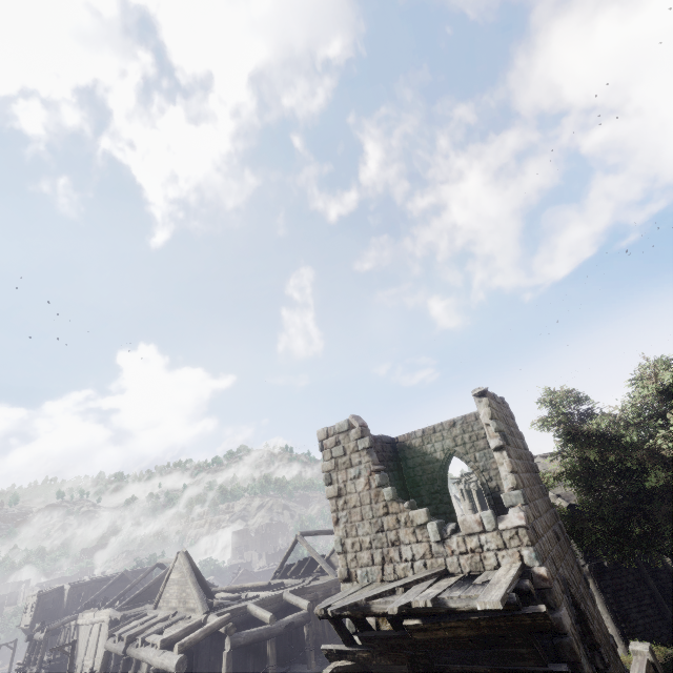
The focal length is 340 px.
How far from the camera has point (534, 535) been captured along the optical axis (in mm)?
8664

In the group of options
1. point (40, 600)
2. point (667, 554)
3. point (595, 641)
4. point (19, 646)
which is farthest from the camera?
point (19, 646)

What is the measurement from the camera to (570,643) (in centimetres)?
726

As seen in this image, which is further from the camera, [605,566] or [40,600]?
[40,600]

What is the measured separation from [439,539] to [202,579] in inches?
825

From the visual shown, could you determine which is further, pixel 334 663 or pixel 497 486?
pixel 497 486

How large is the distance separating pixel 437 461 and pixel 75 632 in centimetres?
3889

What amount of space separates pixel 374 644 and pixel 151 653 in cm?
1433

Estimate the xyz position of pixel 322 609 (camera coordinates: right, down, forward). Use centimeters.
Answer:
(-36, 685, 845)

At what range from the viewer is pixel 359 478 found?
1144 cm

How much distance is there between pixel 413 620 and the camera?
7539 millimetres

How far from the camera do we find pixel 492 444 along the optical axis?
10.6 metres

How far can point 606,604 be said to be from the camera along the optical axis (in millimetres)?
17094

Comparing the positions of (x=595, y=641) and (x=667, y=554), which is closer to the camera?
(x=595, y=641)

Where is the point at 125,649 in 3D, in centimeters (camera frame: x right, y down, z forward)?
(-1133, 1681, 1808)

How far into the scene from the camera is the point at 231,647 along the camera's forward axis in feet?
50.9

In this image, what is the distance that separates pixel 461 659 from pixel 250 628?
607 inches

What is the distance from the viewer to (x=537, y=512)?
1015 cm

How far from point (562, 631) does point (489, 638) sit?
1782 millimetres

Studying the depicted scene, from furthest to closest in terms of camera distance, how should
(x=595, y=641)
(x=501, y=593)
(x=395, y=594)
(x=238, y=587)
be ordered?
(x=238, y=587) > (x=595, y=641) > (x=395, y=594) > (x=501, y=593)

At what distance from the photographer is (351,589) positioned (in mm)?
9805

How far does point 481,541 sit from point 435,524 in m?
1.20

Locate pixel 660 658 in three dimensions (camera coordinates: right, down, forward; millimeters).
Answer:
(14920, 14824, 15477)
